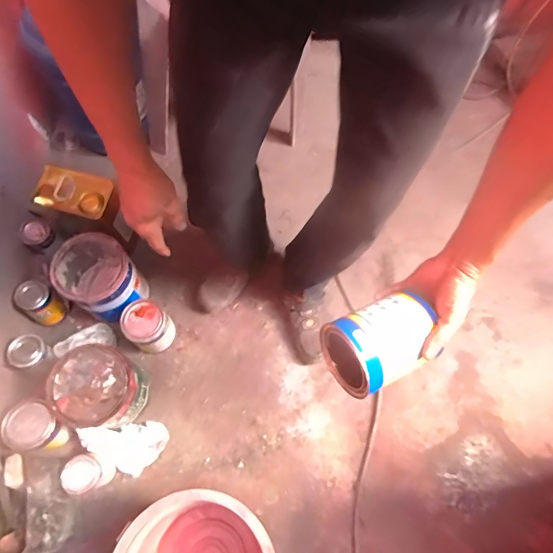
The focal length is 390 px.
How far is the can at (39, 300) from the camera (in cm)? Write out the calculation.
Endpoints: (17, 286), (62, 320)
True size ≈ 14.2 cm
Size in pixels = √((62 - 17)² + (320 - 286)²) = 56 px
Distance from the camera = focal length × true size / size in pixels = 390 × 14.2 / 56 = 98.9 cm
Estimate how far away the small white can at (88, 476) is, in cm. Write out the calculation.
Endpoints: (60, 474), (116, 474)
True size ≈ 12.0 cm
Size in pixels = 116 - 60 = 56 px
Distance from the camera = focal length × true size / size in pixels = 390 × 12.0 / 56 = 83.6 cm
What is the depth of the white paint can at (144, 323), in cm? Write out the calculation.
Endpoints: (125, 308), (170, 345)
True size ≈ 14.7 cm
Size in pixels = √((170 - 125)² + (345 - 308)²) = 58 px
Distance from the camera = focal length × true size / size in pixels = 390 × 14.7 / 58 = 98.8 cm
